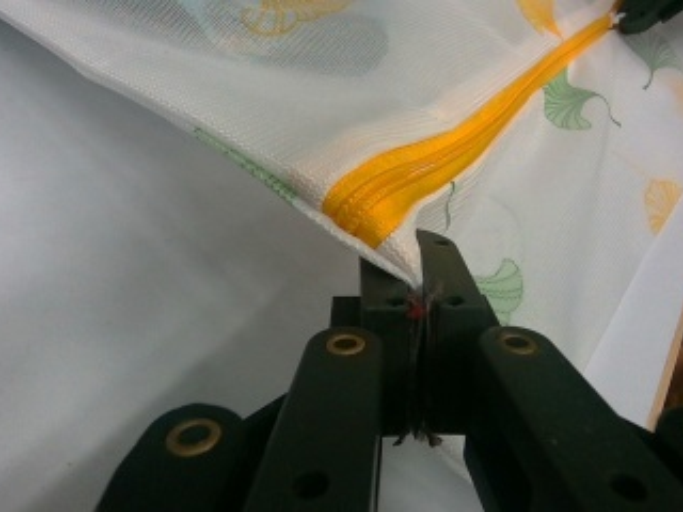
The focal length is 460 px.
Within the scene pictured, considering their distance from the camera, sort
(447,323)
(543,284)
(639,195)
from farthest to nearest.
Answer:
(639,195)
(543,284)
(447,323)

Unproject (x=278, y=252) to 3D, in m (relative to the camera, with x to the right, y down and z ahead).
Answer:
(-0.018, -0.001, 0.131)

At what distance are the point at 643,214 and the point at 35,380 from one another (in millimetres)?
226

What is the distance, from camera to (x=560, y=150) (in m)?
0.20

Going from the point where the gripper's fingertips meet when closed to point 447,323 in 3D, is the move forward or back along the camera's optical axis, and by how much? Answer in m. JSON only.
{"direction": "back", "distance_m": 0.037}

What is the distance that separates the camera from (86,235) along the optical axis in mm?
122

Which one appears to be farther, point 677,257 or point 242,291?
point 677,257

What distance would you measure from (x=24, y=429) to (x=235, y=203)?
2.83 inches

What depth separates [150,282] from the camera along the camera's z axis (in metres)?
0.12

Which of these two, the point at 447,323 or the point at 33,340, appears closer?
the point at 447,323

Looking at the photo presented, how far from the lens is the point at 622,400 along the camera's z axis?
0.14 meters

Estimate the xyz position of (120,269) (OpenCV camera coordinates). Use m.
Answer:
(-0.057, 0.004, 0.121)

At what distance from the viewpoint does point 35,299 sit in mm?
112

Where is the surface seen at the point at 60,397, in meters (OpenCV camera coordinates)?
(-0.062, 0.031, 0.104)

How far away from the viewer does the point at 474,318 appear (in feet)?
0.25

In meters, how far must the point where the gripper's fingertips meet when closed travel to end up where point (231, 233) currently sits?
0.05

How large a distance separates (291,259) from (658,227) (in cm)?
16.8

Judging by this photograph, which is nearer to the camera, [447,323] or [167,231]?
[447,323]

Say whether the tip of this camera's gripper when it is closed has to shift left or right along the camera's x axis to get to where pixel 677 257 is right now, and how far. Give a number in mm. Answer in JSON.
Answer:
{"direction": "right", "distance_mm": 129}

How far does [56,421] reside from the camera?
0.10 meters

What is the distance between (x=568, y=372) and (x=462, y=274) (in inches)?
1.12

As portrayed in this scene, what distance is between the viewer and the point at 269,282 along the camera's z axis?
13.0 cm

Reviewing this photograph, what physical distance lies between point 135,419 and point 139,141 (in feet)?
0.25

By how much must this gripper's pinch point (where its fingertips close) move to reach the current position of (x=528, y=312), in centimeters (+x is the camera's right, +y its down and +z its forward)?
(4.6, 1.2, 3.7)

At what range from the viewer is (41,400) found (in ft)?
0.34

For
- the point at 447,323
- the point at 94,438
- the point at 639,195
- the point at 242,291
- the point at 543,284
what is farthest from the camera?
the point at 639,195

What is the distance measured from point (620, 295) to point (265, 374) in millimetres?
135
